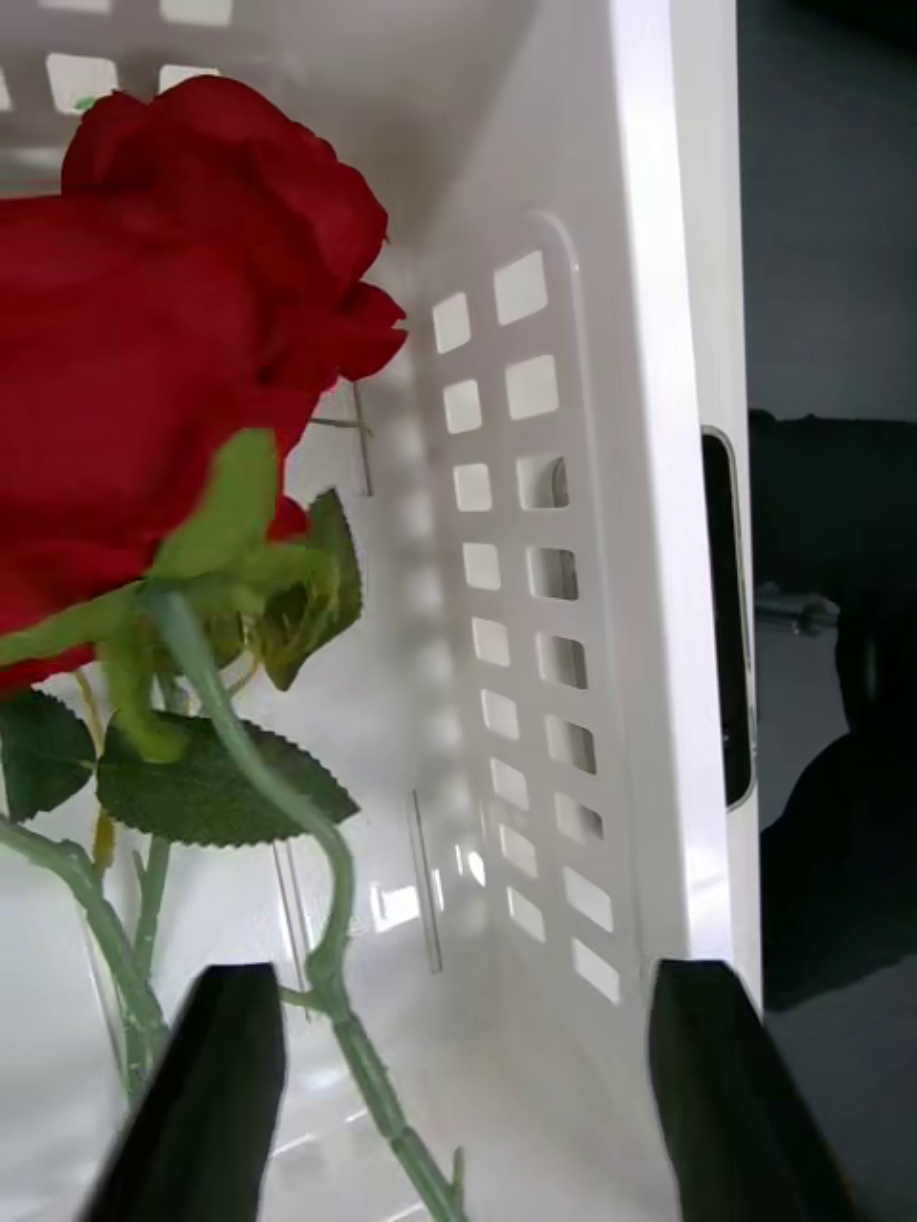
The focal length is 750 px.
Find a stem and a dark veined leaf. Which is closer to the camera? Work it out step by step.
Stem: at (325, 969), depth ≈ 25.6 cm
Dark veined leaf: at (46, 753), depth ≈ 16.8 cm
Depths: 16.8 < 25.6
Answer: dark veined leaf
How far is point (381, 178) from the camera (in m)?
0.218
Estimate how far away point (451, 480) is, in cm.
24.4
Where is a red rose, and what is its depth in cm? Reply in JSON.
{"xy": [182, 273], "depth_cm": 12.9}
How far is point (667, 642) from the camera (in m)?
0.173
